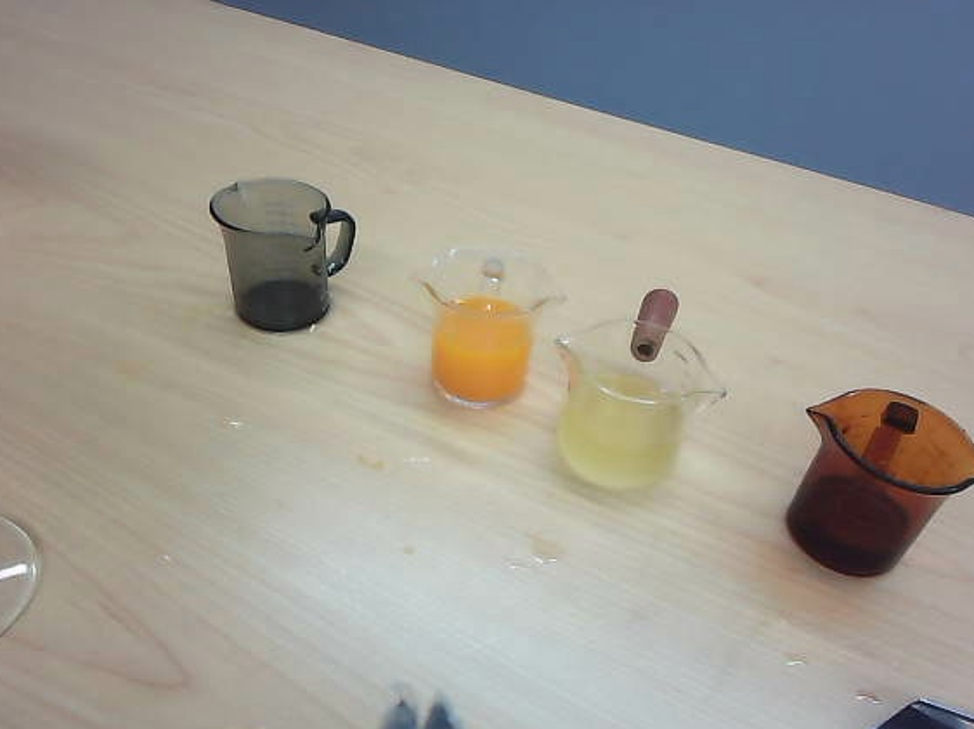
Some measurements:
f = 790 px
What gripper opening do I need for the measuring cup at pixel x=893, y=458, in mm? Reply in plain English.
I'd estimate 80 millimetres.

